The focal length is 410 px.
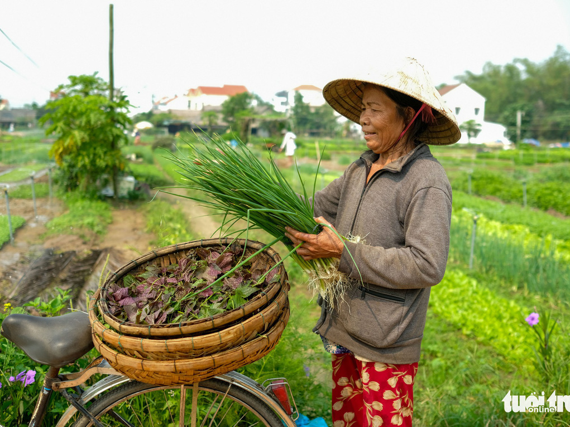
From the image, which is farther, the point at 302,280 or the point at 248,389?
the point at 302,280

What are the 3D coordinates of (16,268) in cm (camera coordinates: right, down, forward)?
(-229, 47, 350)

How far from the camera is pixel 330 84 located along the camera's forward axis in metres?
1.61

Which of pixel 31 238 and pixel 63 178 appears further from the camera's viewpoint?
pixel 63 178

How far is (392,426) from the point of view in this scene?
1.45m

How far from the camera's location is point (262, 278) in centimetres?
121

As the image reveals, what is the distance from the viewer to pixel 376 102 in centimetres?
144

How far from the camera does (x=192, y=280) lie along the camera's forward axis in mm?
1359

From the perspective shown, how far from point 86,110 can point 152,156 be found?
834 cm

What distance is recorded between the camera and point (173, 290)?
1294mm

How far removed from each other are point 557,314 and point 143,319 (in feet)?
10.9

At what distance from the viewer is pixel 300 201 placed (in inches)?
55.8

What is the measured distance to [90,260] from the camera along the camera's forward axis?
403cm

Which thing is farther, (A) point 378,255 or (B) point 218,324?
(A) point 378,255

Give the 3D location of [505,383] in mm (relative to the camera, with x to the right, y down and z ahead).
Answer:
(1431, 1107, 2667)

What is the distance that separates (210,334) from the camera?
1006 mm

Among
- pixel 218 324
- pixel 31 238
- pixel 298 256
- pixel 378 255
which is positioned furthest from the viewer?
pixel 31 238

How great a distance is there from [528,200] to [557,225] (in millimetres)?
3896

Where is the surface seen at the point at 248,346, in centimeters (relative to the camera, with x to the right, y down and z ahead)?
(-10, 35, 108)

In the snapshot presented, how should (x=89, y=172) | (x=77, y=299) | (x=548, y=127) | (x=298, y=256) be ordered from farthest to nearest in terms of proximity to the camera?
(x=548, y=127) → (x=89, y=172) → (x=77, y=299) → (x=298, y=256)

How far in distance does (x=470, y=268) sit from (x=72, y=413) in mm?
4129

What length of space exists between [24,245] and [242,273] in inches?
140

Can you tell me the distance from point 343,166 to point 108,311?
16806mm
